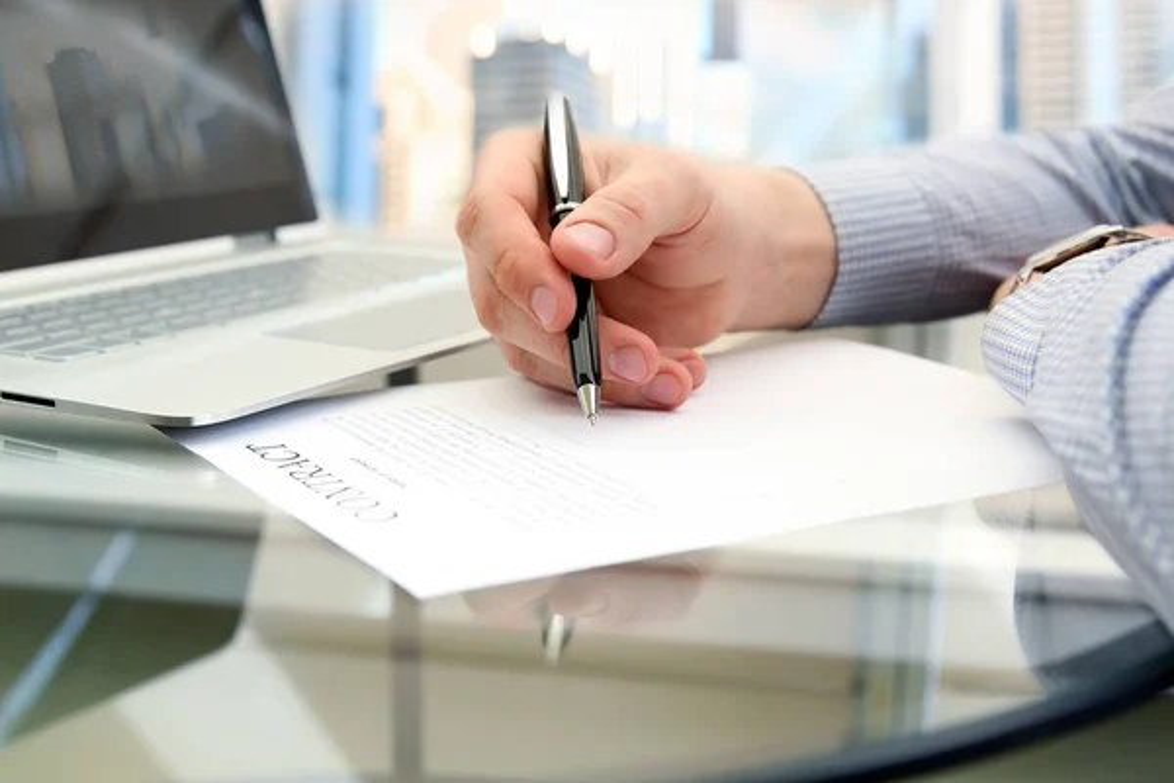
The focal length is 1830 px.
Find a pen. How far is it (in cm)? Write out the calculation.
Location: (560, 208)
Edges: (556, 94), (591, 423)
Size in the image = √((591 − 556)² + (423 − 94)²) = 331 px
Physical size ≈ 12.7 cm
Depth = focal length × physical size / size in the image = 1830 × 12.7 / 331 = 70.2 cm
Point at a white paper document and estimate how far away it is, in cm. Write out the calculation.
Location: (631, 464)
Edges: (169, 433), (1030, 433)
Size in the image = 1030 − 169 = 861 px
Physical size ≈ 29.0 cm
Depth = focal length × physical size / size in the image = 1830 × 29.0 / 861 = 61.6 cm
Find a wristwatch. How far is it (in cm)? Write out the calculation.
Location: (1077, 249)
Edges: (1016, 275), (1143, 231)
Size in the image = √((1143 − 1016)² + (275 − 231)²) = 134 px
Physical size ≈ 5.1 cm
Depth = focal length × physical size / size in the image = 1830 × 5.1 / 134 = 69.6 cm
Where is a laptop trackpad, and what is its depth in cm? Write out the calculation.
Location: (394, 325)
Edges: (272, 335), (476, 316)
Size in the image = √((476 − 272)² + (335 − 316)²) = 205 px
Physical size ≈ 8.7 cm
Depth = focal length × physical size / size in the image = 1830 × 8.7 / 205 = 77.7 cm
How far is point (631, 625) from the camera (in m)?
0.503
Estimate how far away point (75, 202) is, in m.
0.901
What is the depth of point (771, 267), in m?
0.804
